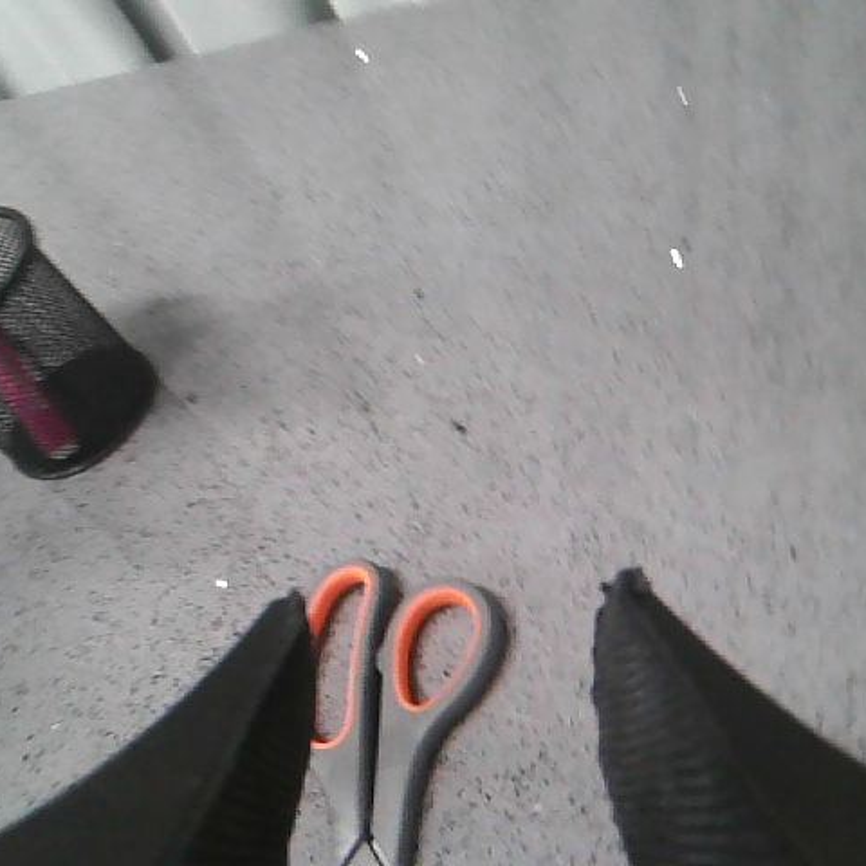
- How far are the fingers' ends from the bin located at (11, 338)? (Unit: centimeters) Number only.
= 32.8
